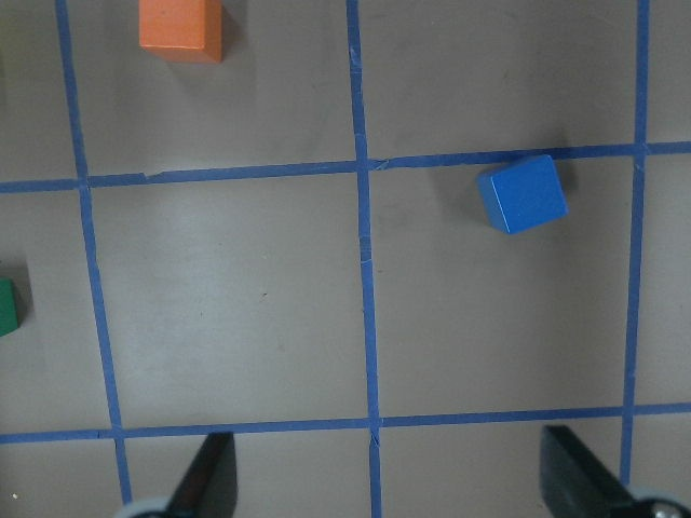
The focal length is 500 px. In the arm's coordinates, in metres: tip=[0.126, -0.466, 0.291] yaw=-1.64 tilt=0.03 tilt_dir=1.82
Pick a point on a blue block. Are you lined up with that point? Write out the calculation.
Blue block: pixel (522, 193)
Going straight down, the gripper lands at: (372, 289)
Offset right in the picture ~ 0.116 m
Offset up in the picture ~ 0.084 m
Picture right, in the arm's axes = (cos(yaw), sin(yaw)) = (cos(-1.64), sin(-1.64)) = (-0.069, -0.998)
Picture up, in the arm's axes = (-sin(yaw), cos(yaw)) = (0.998, -0.069)
Move = offset right * picture right + offset up * picture up = 0.116 * (-0.069, -0.998) + 0.084 * (0.998, -0.069) = (0.076, -0.122) m
New position = tip + move = (0.126, -0.466) + (0.076, -0.122) = (0.202, -0.588) m
Length of the move = sqrt(0.076**2 + (-0.122)**2) = 0.144 m
Lined up (within 0.02 m)? 0.144 >= 0.02, so no
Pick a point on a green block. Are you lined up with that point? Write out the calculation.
Green block: pixel (8, 312)
Going straight down, the gripper lands at: (372, 289)
Offset right in the picture ~ -0.328 m
Offset up in the picture ~ -0.015 m
Picture right, in the arm's axes = (cos(yaw), sin(yaw)) = (cos(-1.64), sin(-1.64)) = (-0.069, -0.998)
Picture up, in the arm's axes = (-sin(yaw), cos(yaw)) = (0.998, -0.069)
Move = offset right * picture right + offset up * picture up = -0.328 * (-0.069, -0.998) + (-0.015) * (0.998, -0.069) = (0.008, 0.328) m
New position = tip + move = (0.126, -0.466) + (0.008, 0.328) = (0.134, -0.138) m
Length of the move = sqrt(0.008**2 + 0.328**2) = 0.328 m
Lined up (within 0.02 m)? 0.328 >= 0.02, so no
